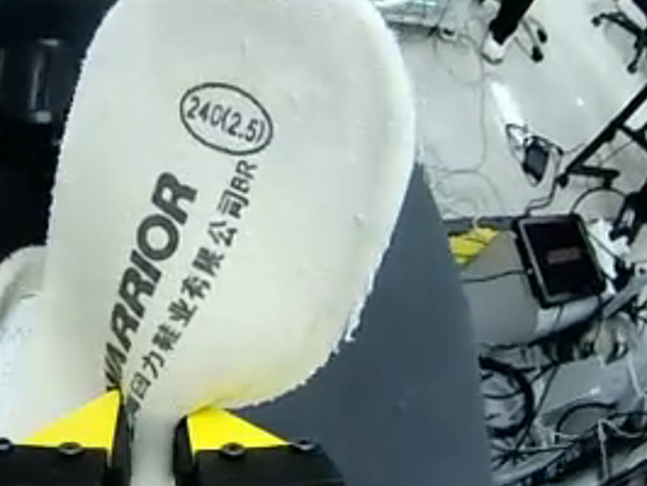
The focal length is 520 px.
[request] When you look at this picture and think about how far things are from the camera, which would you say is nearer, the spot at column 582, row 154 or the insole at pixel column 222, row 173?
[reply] the insole at pixel column 222, row 173
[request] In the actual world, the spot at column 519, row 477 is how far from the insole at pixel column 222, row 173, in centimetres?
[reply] roughly 117.6 cm
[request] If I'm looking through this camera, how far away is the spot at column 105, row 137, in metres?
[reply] roughly 0.088 m
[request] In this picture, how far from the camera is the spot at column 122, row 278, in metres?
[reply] roughly 0.094 m
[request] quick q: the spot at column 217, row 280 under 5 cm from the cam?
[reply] no
